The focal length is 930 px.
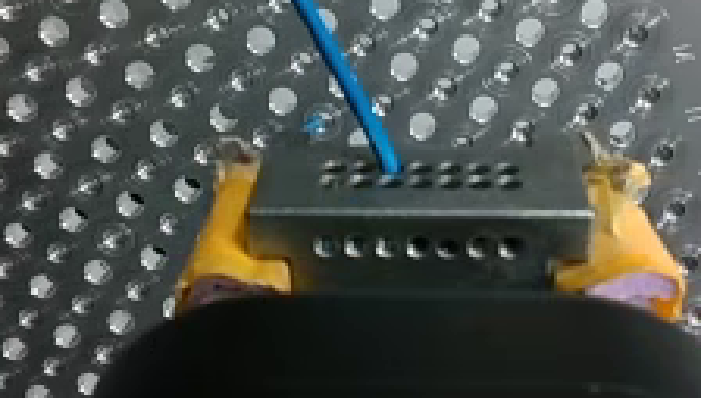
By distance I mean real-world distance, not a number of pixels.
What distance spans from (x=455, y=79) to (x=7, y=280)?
168 mm

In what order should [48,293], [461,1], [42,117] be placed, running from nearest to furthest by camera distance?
[461,1], [42,117], [48,293]

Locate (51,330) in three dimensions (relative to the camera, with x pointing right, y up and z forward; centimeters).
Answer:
(-10.3, -4.5, 33.8)

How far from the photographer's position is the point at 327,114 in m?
0.296

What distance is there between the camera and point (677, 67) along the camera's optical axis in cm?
27.8

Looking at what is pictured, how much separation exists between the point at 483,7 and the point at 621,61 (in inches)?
1.79

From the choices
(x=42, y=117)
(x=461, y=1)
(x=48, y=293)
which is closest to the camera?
(x=461, y=1)

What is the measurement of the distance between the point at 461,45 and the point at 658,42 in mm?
60

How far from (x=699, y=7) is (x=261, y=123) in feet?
0.457

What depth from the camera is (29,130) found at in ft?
1.010

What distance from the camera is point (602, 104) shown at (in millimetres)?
286

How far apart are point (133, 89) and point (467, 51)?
10.6 centimetres

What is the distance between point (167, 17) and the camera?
28.8 cm

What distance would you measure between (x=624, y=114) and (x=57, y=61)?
177 mm

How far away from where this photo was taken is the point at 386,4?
0.280 m

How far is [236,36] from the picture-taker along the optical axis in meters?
0.289

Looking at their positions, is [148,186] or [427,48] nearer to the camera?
[427,48]

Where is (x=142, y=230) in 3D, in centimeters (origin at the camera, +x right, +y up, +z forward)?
(-6.9, -1.0, 31.9)

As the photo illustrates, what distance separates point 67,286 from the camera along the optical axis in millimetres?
330

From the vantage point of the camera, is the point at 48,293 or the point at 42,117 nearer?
the point at 42,117

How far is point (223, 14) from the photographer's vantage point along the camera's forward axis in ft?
0.938

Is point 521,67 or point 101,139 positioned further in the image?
point 101,139

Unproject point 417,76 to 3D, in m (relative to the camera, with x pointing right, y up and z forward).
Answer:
(0.021, 0.038, 0.288)
